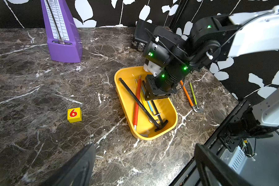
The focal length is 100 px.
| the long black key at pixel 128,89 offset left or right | left by 6.2 centimeters |
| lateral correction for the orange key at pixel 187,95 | right by 18.8 centimeters |
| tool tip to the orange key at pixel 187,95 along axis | 35.9 centimeters |
